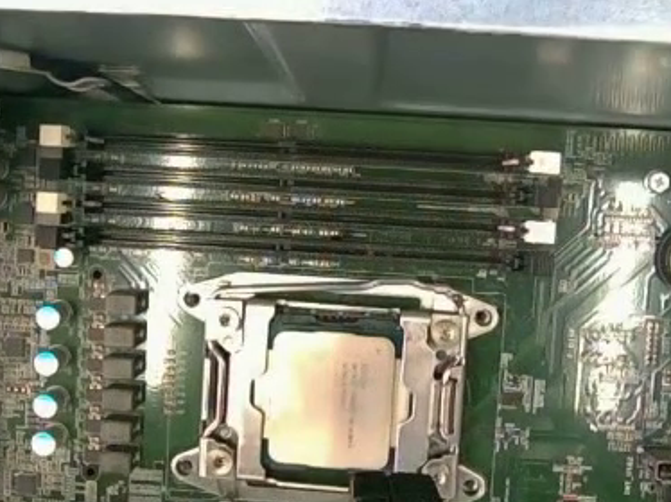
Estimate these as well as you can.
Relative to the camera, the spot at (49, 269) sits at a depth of 0.236m.
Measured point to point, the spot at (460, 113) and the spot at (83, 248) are 0.129m apart.
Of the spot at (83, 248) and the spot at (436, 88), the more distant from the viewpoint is the spot at (83, 248).
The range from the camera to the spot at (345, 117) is 0.228m.
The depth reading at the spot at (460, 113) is 0.216m.
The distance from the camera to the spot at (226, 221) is 0.232m.
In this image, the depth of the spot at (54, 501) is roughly 0.243m.
